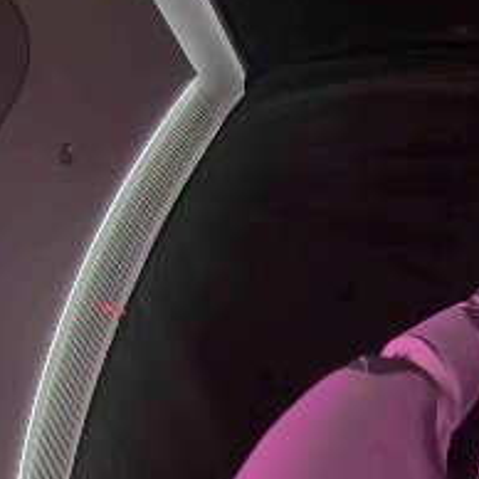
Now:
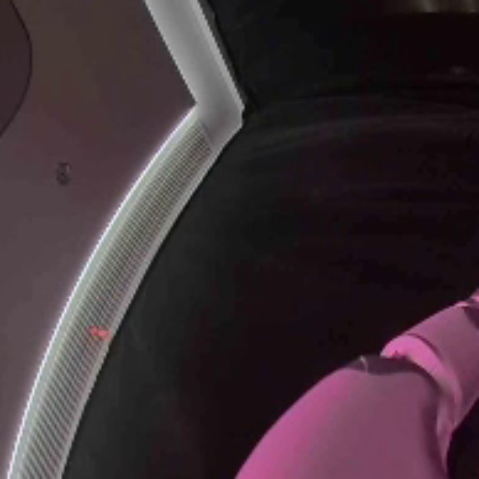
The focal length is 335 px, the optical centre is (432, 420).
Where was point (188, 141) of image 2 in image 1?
[191, 112]
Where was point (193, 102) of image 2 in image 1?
[194, 73]
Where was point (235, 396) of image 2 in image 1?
[247, 359]
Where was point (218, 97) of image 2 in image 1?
[219, 67]
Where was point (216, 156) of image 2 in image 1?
[218, 126]
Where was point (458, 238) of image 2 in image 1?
[466, 195]
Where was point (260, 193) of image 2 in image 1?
[265, 160]
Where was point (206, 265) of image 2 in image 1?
[213, 233]
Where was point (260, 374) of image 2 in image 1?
[271, 336]
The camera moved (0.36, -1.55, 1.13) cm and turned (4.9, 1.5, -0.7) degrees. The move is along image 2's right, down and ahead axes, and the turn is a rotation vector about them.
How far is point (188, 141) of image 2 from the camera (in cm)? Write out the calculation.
Match in image 1: (191, 112)
Lens distortion: too large to triangulate
Depth ≈ 110.9 cm
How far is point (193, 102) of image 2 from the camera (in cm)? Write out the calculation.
Match in image 1: (194, 73)
Lens distortion: too large to triangulate
Depth ≈ 107.9 cm
